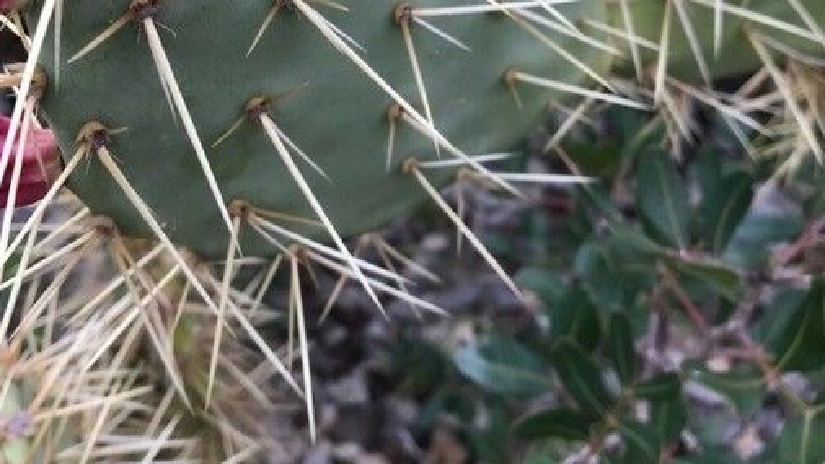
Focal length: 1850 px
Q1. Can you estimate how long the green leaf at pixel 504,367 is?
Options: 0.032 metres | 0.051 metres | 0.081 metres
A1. 0.032 metres

